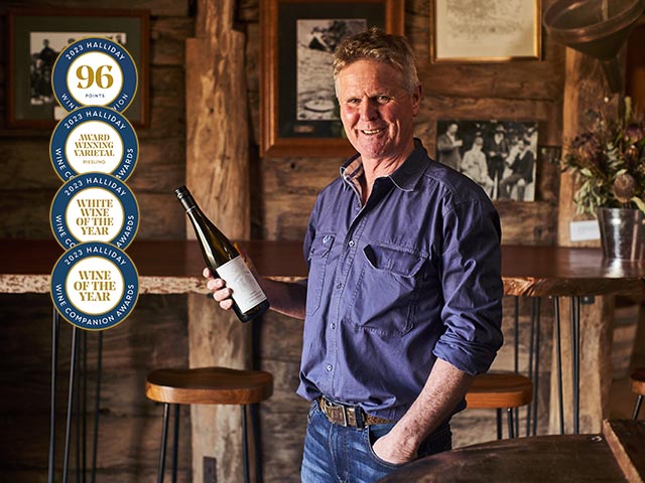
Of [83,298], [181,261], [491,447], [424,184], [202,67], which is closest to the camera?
[491,447]

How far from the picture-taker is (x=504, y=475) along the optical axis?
1.22 metres

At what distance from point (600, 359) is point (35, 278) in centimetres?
217

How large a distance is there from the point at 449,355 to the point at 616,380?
7.82ft

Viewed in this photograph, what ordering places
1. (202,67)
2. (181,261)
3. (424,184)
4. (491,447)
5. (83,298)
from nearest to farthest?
(491,447) < (424,184) < (83,298) < (181,261) < (202,67)

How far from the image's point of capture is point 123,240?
2318mm

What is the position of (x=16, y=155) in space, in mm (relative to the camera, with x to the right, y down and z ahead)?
(-1185, -334, 3424)

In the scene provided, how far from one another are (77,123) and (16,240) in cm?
126

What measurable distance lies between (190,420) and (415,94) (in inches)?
83.4

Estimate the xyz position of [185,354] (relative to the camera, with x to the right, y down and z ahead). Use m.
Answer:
(-0.54, 0.45, 3.49)

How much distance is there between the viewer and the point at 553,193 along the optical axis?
11.5 ft

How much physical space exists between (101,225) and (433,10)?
1705 millimetres

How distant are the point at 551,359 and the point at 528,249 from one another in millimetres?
501

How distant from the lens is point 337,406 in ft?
5.77

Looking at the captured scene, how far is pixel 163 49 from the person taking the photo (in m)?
3.42

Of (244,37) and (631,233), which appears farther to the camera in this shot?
(244,37)

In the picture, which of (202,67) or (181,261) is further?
(202,67)

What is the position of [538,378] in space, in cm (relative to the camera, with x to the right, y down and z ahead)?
(86, 55, 354)

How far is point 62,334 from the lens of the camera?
3.47m

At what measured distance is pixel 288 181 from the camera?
11.4 ft

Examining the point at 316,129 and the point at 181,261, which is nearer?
the point at 181,261

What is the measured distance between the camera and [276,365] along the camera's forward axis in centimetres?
351

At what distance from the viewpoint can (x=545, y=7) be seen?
3371 millimetres
